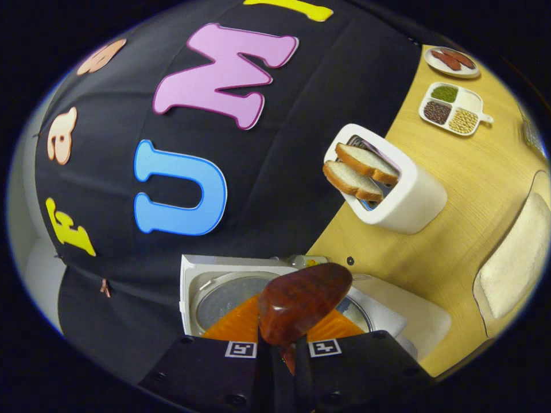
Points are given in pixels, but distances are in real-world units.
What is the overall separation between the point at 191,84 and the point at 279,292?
519 mm

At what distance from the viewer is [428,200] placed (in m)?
0.21

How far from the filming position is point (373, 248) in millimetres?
392

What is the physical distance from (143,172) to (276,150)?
1.258 ft

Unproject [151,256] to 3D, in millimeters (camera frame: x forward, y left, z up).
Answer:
(529, 448, -198)

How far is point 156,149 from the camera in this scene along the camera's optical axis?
39.8 cm

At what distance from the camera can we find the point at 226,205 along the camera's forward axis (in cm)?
52.5

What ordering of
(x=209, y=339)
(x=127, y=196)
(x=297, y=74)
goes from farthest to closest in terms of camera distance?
(x=127, y=196) > (x=297, y=74) > (x=209, y=339)

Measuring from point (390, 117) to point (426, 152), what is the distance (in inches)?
10.13

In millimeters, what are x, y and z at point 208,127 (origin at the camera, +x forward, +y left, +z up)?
(409, 173, 229)

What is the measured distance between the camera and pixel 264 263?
0.973 feet

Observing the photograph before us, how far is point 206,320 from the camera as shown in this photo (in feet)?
0.85

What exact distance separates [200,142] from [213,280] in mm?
374

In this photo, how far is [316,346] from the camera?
2.32 inches

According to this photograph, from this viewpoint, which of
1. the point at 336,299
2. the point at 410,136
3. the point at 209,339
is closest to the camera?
the point at 209,339

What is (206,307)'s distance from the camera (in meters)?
0.26

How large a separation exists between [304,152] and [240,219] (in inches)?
11.46

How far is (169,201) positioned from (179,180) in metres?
0.08

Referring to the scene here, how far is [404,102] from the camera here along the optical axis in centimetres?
32.9

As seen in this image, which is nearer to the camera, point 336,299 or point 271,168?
point 336,299

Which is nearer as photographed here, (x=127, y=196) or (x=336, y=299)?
(x=336, y=299)

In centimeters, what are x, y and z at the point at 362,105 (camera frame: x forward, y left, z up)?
(42.2, -25.3, 34.2)
